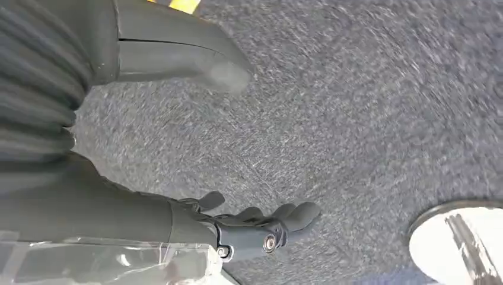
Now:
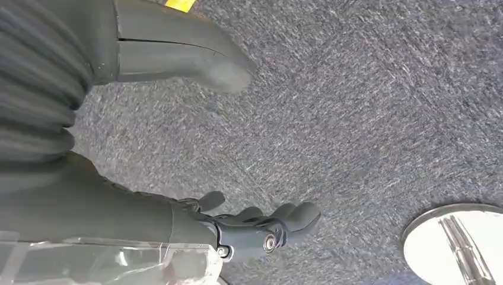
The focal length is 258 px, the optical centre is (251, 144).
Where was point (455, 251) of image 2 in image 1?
[461, 247]
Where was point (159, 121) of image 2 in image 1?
[166, 117]
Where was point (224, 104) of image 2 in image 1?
[231, 101]
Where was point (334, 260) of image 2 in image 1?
[339, 255]
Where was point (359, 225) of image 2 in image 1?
[364, 222]
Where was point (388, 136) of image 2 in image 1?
[396, 133]
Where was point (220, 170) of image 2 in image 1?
[226, 167]
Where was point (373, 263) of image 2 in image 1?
[378, 258]
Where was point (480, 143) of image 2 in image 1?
[488, 141]
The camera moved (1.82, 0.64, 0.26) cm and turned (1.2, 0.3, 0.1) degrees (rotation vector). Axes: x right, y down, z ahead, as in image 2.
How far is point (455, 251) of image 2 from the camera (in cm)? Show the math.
In image 1: (461, 247)
Lens distortion: small
With the camera's turn undone = (461, 247) rotated by (-1.2, -0.3, -0.1) degrees = (461, 252)
Disparity in x = 461 - 455 = 6 px, too small to triangulate
Depth by eye ≈ 75.5 cm
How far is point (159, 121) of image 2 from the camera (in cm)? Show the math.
In image 1: (166, 117)
Lens distortion: small
With the camera's turn undone = (166, 117) rotated by (-1.2, -0.3, -0.1) degrees = (165, 123)
Disparity in x = 165 - 159 = 6 px, too small to triangulate
Depth by eye ≈ 94.8 cm
